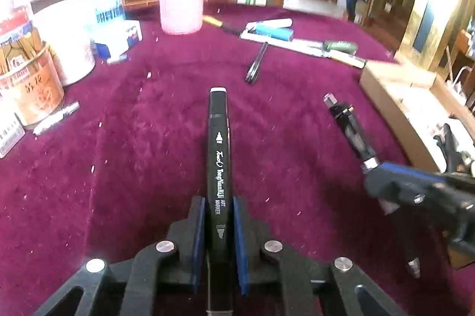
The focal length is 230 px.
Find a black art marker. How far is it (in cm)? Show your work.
Position in the image: (217, 166)
Edges: (206, 203), (232, 203)
Span in the image = 232 − 206 = 26 px
Physical span ≈ 1.3 cm
Depth = focal length × physical span / span in the image = 230 × 1.3 / 26 = 11.5 cm
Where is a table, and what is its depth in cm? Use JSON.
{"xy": [117, 158], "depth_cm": 19.7}
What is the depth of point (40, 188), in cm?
16.8
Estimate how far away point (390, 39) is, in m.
2.017
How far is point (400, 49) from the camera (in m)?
1.544
